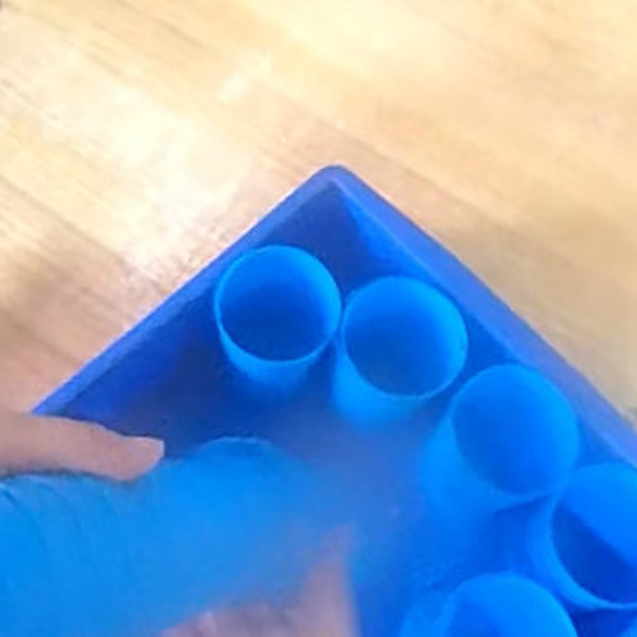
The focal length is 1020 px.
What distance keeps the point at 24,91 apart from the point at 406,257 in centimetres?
29.5

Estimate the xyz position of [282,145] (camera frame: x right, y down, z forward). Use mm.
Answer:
(-24, -116, 671)

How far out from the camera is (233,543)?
1.296ft

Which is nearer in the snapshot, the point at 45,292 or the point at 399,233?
the point at 399,233

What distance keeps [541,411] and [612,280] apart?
0.568 feet

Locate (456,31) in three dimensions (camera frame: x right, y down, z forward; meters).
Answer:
(0.099, -0.205, 0.714)

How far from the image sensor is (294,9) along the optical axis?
0.694m

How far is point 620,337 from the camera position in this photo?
653 millimetres

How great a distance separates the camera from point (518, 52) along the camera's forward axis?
0.716 metres

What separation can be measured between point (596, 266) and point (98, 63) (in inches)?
13.95

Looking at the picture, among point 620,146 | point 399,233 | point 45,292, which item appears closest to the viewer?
point 399,233

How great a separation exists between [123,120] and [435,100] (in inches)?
8.39

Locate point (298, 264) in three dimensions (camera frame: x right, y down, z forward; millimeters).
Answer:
(-11, -28, 522)

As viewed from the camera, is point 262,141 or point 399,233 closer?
point 399,233

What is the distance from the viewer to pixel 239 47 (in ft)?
2.245

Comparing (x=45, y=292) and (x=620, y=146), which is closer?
(x=45, y=292)

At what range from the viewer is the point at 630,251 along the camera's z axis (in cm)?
66.8

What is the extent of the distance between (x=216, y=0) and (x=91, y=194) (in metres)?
0.169

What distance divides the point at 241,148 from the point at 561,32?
25.2 centimetres

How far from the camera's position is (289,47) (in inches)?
27.01

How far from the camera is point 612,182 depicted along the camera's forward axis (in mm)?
686

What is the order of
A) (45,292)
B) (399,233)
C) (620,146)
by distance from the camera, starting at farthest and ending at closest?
(620,146)
(45,292)
(399,233)

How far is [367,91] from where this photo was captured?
0.688 m
